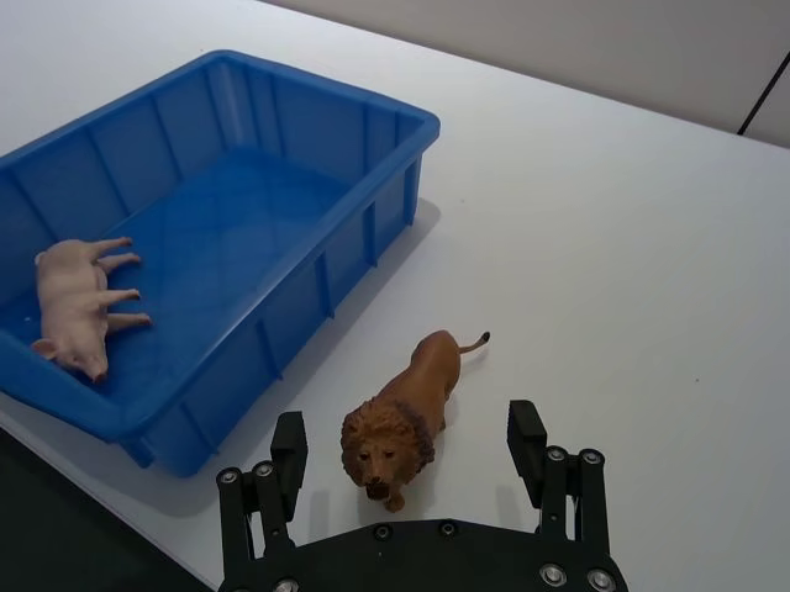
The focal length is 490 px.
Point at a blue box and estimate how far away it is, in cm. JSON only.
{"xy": [259, 179], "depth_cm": 35.7}
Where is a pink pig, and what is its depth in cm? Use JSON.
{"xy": [75, 296], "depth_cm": 24.1}
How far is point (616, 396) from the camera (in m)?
0.252
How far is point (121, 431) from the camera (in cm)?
15.8
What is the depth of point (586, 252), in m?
0.324
